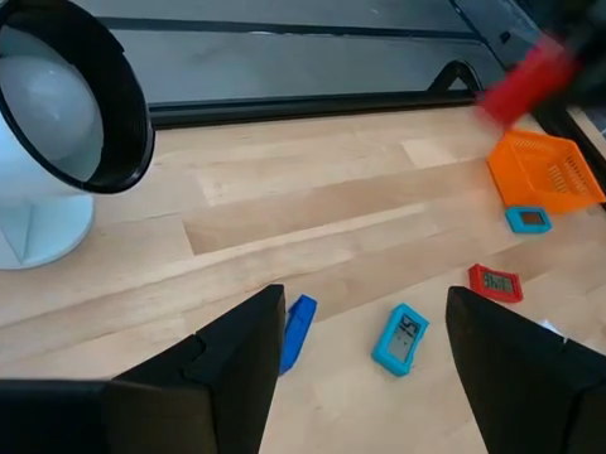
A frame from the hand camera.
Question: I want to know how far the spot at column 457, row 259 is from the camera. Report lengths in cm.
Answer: 48.2 cm or so.

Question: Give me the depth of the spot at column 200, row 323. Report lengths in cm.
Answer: The depth is 34.5 cm.

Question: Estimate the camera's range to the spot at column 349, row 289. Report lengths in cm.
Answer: Roughly 41.0 cm.

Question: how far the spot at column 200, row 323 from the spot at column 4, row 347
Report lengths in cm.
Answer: roughly 13.2 cm

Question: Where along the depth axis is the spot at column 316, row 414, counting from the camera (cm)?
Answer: I'd say 33.8 cm.

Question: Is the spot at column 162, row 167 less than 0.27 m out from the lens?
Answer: no

